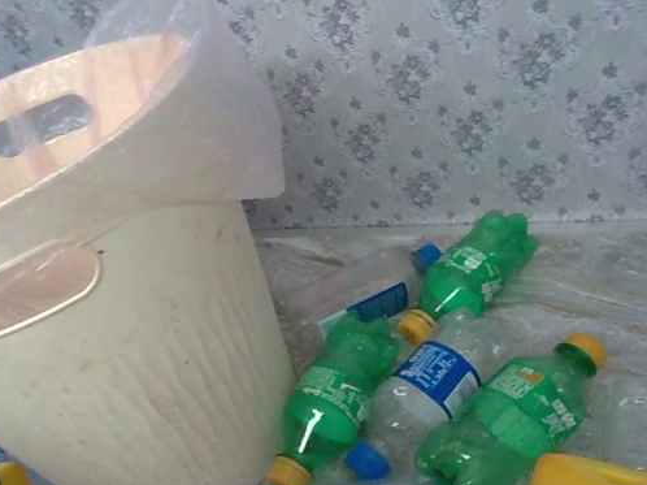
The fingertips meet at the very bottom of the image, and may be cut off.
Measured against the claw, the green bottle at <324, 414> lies right.
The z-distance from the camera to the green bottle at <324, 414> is 38cm.
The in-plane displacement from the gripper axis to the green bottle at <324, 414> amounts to 4cm to the right and 17cm down.
